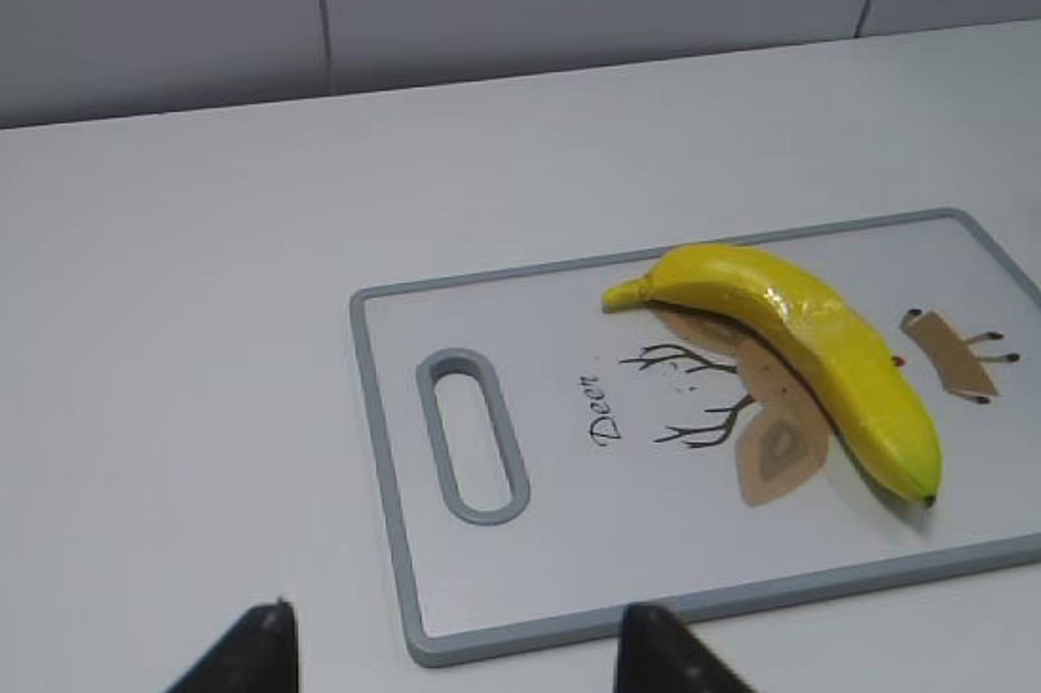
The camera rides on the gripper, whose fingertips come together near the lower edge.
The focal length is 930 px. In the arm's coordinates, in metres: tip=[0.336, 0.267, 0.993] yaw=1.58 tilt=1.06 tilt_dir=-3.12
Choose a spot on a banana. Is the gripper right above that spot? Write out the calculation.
Banana: at (827, 342)
Spot straight below the gripper: below the picture
Gap right in the picture ~ 0.172 m
Gap up in the picture ~ 0.262 m
Picture right, in the arm's axes = (cos(yaw), sin(yaw)) = (cos(1.58), sin(1.58)) = (-0.009, 1.000)
Picture up, in the arm's axes = (-sin(yaw), cos(yaw)) = (-1.000, -0.009)
Move = gap right * picture right + gap up * picture up = 0.172 * (-0.009, 1.000) + 0.262 * (-1.000, -0.009) = (-0.264, 0.170) m
Target = tip + move = (0.336, 0.267) + (-0.264, 0.170) = (0.072, 0.437) m
Distance to move = sqrt((-0.264)**2 + 0.170**2) = 0.314 m
Lined up (within 0.02 m)? 0.314 >= 0.02, so no
